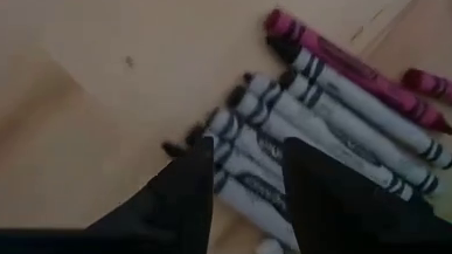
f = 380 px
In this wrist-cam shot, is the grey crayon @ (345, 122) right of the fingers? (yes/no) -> Yes
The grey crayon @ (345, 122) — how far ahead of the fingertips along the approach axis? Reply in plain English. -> Looks like 3.2cm.
